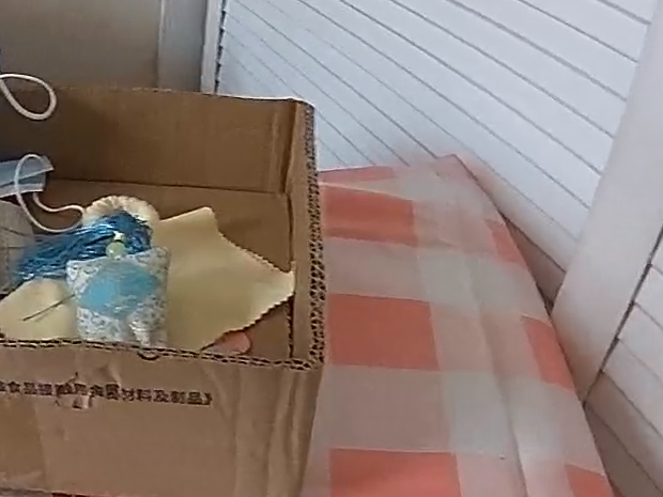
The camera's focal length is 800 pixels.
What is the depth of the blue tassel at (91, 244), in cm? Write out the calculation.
Actual size: about 6.6 cm
Edge pixels: (16, 270), (148, 225)
Size in pixels = sqrt((148 - 16)^2 + (270 - 225)^2) = 139 px
Distance = focal length * actual size / size in pixels = 800 * 6.6 / 139 = 38.0 cm
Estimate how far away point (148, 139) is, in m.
0.455
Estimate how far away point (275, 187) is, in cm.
47.6
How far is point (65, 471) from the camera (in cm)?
28.8
